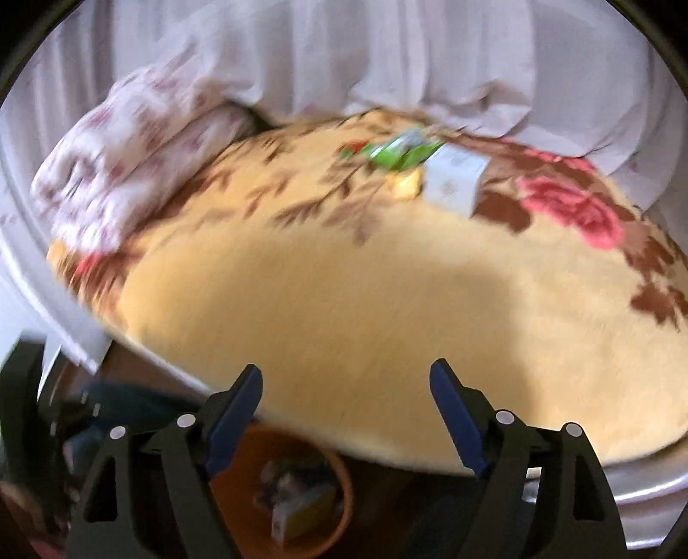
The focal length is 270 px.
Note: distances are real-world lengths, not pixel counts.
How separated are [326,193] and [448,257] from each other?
197 mm

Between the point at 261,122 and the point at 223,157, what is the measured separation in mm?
233

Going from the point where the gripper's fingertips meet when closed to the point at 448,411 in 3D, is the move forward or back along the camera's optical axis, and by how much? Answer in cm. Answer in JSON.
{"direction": "back", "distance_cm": 4.1}

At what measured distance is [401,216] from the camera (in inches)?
11.52

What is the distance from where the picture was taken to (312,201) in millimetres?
331

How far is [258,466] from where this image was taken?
0.437m

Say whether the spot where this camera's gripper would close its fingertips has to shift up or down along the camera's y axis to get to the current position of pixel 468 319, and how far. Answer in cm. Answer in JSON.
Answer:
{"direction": "up", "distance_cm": 2.2}

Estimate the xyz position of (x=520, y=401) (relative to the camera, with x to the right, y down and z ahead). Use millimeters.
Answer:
(104, 61, 123)

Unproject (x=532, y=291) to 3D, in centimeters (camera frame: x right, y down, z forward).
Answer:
(15.2, -0.6, 17.7)

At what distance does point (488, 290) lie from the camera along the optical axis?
18.2 cm

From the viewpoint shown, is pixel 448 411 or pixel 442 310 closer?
pixel 448 411

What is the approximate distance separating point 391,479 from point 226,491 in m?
0.337

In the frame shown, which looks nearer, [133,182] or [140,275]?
[140,275]

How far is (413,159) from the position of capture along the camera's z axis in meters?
0.343

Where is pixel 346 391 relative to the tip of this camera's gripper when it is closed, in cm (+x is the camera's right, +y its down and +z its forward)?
(-0.1, 1.9, 2.3)

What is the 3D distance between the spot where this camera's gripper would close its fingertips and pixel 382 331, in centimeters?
4.8

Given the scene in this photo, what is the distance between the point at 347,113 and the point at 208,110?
1.166ft

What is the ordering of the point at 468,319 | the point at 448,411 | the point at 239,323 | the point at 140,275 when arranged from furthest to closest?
the point at 140,275 → the point at 239,323 → the point at 468,319 → the point at 448,411

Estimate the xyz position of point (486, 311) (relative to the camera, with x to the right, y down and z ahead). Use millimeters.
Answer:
(100, 9, 169)

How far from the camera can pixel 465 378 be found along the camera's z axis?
14.0cm

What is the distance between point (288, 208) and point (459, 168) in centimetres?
21.9

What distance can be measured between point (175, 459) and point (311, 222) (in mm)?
283

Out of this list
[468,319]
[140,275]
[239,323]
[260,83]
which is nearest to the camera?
[468,319]

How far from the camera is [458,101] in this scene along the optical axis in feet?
1.367

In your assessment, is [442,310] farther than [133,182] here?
No

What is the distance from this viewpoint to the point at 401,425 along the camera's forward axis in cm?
13.8

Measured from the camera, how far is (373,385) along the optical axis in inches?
5.89
